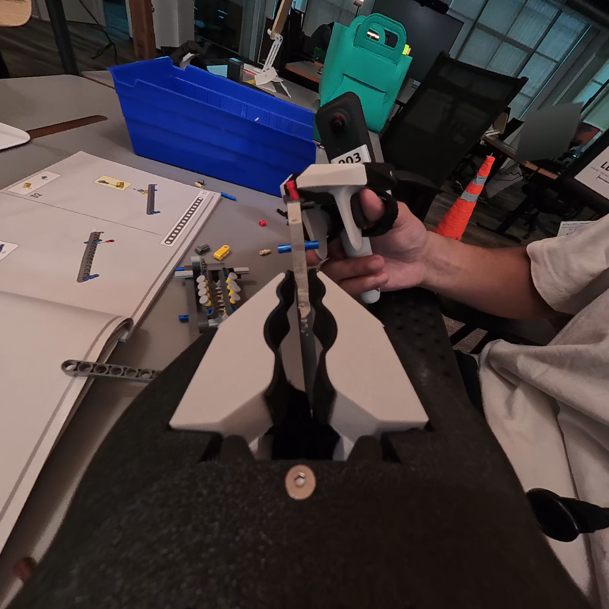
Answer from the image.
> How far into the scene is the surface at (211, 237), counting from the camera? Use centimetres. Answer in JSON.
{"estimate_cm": 32.6}
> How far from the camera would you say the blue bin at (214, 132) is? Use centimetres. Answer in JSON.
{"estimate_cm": 37.4}
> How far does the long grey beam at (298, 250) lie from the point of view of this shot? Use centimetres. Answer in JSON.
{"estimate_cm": 14.7}
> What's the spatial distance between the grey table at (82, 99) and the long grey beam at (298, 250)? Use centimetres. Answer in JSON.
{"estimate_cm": 63.6}
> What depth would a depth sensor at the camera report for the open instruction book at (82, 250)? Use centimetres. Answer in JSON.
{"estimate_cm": 24.8}
